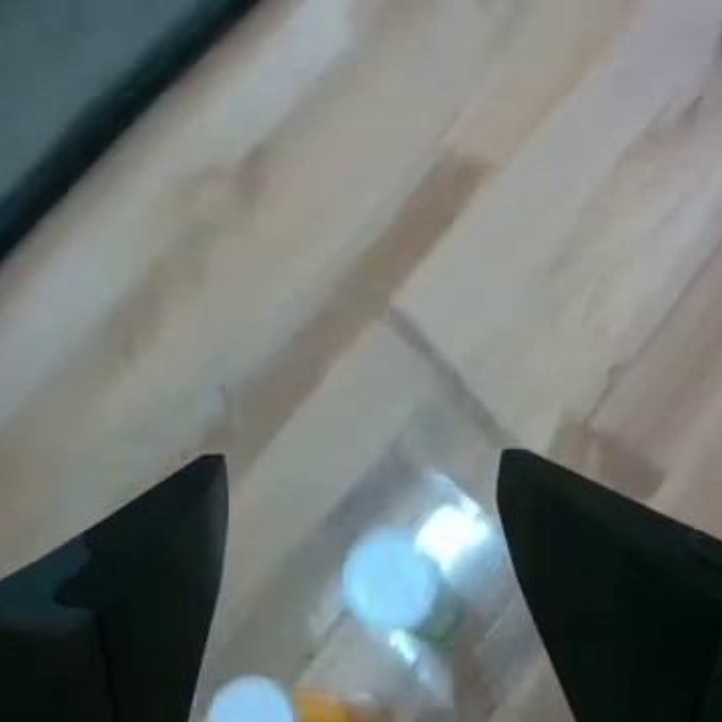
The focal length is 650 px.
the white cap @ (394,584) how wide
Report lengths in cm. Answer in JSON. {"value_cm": 2.7}
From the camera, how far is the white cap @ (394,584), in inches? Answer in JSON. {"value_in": 6.9}
